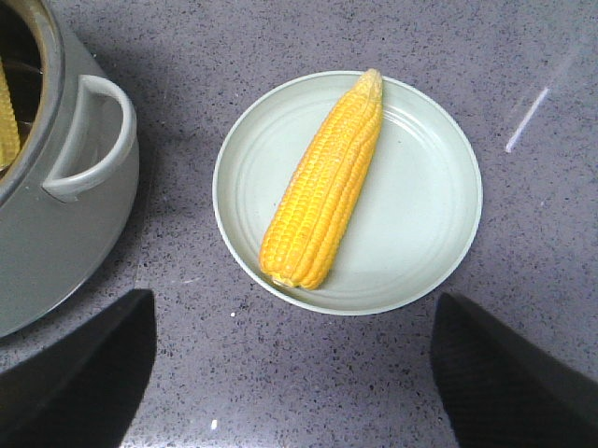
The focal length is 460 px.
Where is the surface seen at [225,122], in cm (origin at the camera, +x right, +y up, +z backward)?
(-6.4, 7.6, -40.1)

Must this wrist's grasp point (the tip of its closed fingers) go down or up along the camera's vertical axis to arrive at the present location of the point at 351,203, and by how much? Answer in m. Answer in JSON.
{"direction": "up", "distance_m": 0.036}

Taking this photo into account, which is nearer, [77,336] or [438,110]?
[77,336]

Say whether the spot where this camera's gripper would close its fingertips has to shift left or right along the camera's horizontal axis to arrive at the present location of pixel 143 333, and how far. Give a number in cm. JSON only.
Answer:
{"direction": "left", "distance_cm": 3.7}

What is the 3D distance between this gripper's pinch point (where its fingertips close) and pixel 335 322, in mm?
222

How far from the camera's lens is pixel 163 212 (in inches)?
14.65

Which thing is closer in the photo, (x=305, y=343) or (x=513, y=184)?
(x=305, y=343)

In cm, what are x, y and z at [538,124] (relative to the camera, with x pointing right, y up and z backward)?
(19.8, 7.2, -39.1)

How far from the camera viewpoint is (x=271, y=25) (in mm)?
440

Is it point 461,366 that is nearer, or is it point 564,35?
point 461,366

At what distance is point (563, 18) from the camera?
0.43 meters

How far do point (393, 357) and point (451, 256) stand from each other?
81mm

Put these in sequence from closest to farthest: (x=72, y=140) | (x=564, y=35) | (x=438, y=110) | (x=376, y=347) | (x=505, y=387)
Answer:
1. (x=505, y=387)
2. (x=72, y=140)
3. (x=376, y=347)
4. (x=438, y=110)
5. (x=564, y=35)

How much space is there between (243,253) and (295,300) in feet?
0.17

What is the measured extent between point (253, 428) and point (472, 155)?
247 mm

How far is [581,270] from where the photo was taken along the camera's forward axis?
1.129ft

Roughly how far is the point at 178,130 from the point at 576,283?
0.33m

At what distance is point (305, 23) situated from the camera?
43.9cm

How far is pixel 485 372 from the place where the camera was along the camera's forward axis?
96mm

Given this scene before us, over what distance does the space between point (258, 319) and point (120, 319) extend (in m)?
0.25

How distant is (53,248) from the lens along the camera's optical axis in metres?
0.28

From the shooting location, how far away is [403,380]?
0.32 m

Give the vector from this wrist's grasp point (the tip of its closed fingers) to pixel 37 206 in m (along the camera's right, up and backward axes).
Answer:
(-0.139, 0.032, -0.129)

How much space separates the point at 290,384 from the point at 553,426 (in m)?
0.27

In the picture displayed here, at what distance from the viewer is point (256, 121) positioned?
0.37 m

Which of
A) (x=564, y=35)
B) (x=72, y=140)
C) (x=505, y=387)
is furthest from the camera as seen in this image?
(x=564, y=35)

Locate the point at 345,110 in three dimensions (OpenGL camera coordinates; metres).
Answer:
(0.033, 0.072, -0.336)
